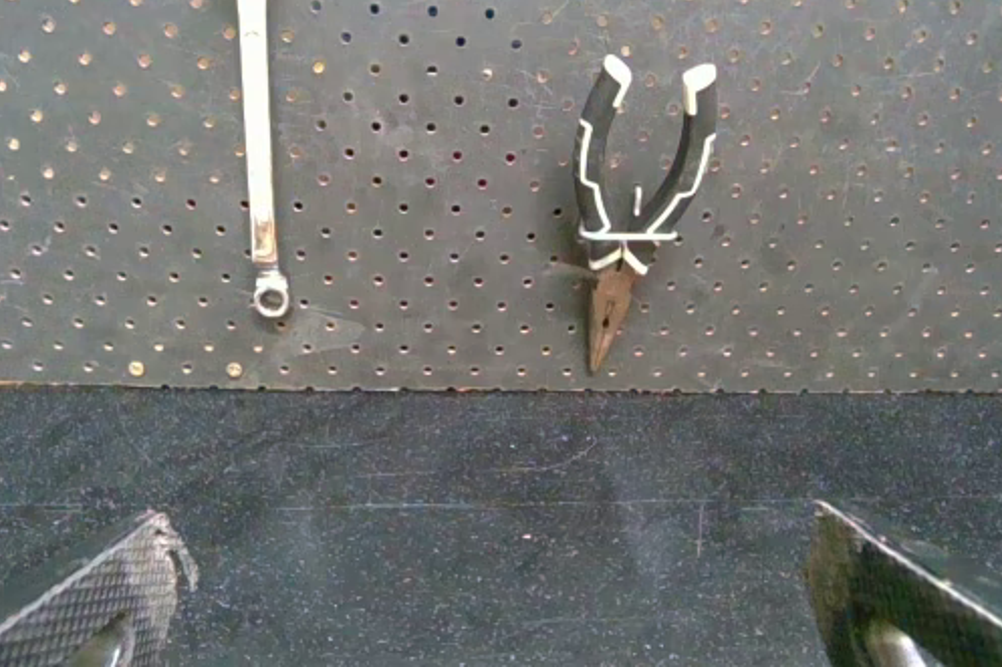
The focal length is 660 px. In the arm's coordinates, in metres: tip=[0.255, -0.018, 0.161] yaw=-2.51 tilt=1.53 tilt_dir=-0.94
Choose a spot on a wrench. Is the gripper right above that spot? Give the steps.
Wrench: pixel (267, 303)
Going straight down, the gripper lands: below the picture
Gap right in the picture ≈ -0.116 m
Gap up in the picture ≈ 0.222 m
Picture right, in the arm's axes = (cos(yaw), sin(yaw)) = (cos(-2.51), sin(-2.51)) = (-0.807, -0.590)
Picture up, in the arm's axes = (-sin(yaw), cos(yaw)) = (0.590, -0.807)
Move = gap right · picture right + gap up · picture up = -0.116 · (-0.807, -0.590) + 0.222 · (0.590, -0.807) = (0.225, -0.111) m
New position = tip + move = (0.255, -0.018) + (0.225, -0.111) = (0.480, -0.129) m
Length of the move = √(0.225² + (-0.111)²) = 0.251 m
Lined up (within 0.02 m)? 0.251 ≥ 0.02, so no
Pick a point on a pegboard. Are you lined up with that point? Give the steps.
Pegboard: pixel (898, 256)
Going straight down, the gripper lands: below the picture
Gap right in the picture ≈ 0.216 m
Gap up in the picture ≈ 0.267 m
Picture right, in the arm's axes = (cos(yaw), sin(yaw)) = (cos(-2.51), sin(-2.51)) = (-0.807, -0.590)
Picture up, in the arm's axes = (-sin(yaw), cos(yaw)) = (0.590, -0.807)
Move = gap right · picture right + gap up · picture up = 0.216 · (-0.807, -0.590) + 0.267 · (0.590, -0.807) = (-0.017, -0.343) m
New position = tip + move = (0.255, -0.018) + (-0.017, -0.343) = (0.238, -0.361) m
Length of the move = √((-0.017)² + (-0.343)²) = 0.343 m
Lined up (within 0.02 m)? 0.343 ≥ 0.02, so no
